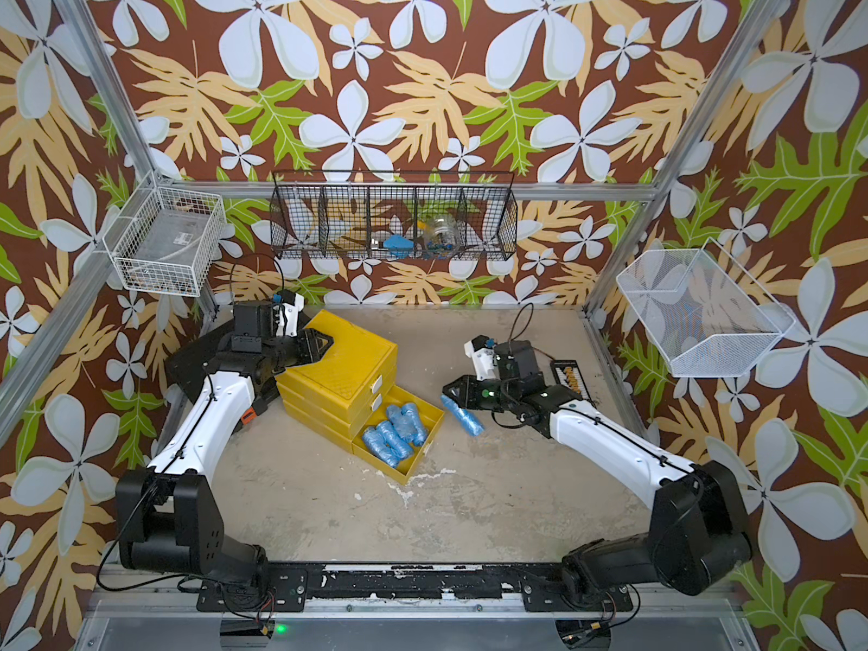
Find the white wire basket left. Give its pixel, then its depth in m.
(162, 237), 0.871 m
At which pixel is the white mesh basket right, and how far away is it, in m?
(674, 292), 0.913 m
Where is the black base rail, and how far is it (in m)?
(466, 587), 0.766 m
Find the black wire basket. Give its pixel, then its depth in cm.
(345, 214), 98.2 cm
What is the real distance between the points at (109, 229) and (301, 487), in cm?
66.3
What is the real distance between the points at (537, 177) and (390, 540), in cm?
88.3
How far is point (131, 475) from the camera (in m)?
0.434
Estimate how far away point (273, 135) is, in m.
0.870
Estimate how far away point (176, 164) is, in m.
0.923
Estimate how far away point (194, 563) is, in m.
0.432
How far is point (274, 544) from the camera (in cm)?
81.2
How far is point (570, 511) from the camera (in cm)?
85.1
